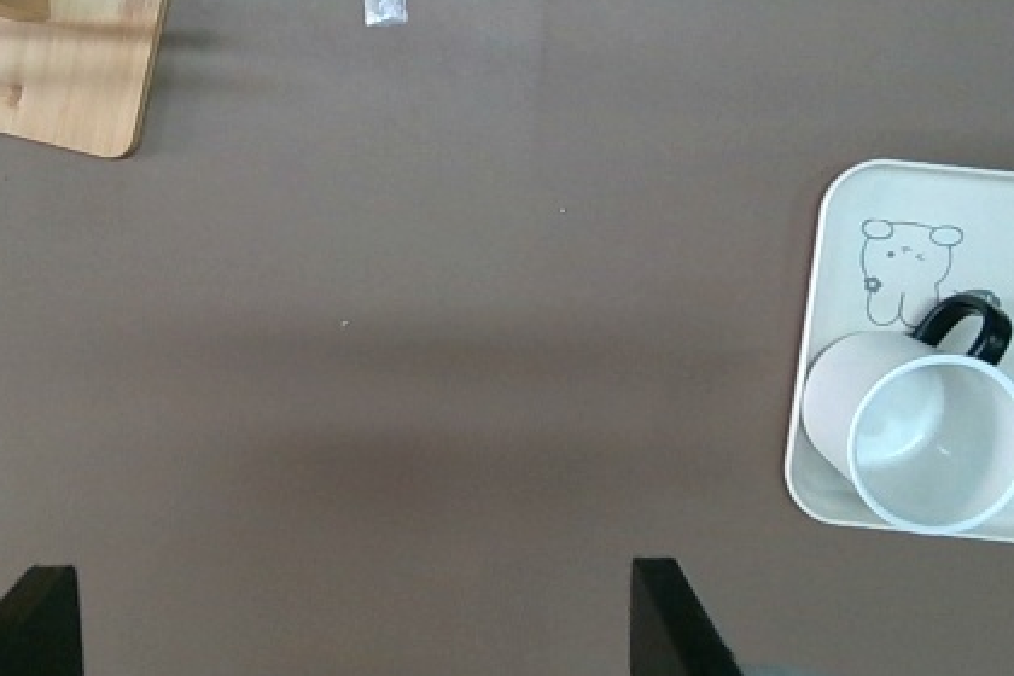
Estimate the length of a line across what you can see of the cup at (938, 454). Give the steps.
Physical size ≈ 11.0 cm
Opposite edges: (890, 330), (967, 528)
Size in the image = √((967 - 890)² + (528 - 330)²) = 212 px
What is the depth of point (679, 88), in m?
0.54
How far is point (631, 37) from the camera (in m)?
0.54
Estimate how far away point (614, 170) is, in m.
0.55
